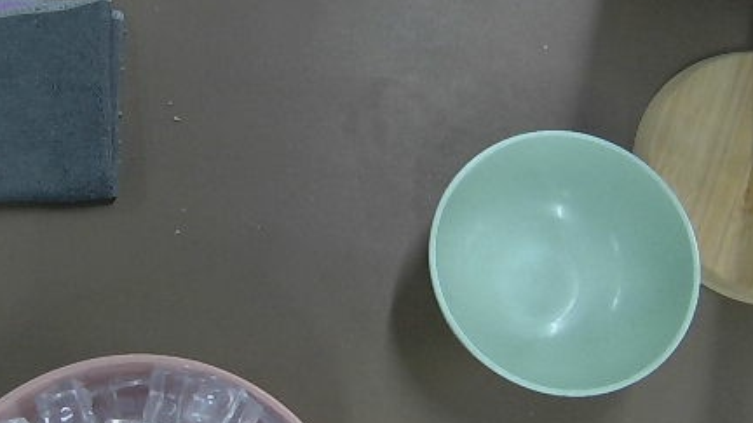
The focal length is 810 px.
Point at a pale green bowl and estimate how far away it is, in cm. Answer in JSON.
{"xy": [562, 244], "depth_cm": 44.8}
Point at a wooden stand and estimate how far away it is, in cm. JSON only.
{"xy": [741, 133], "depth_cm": 46.4}
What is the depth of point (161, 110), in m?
0.474
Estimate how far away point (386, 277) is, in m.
0.454
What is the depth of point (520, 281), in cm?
44.6
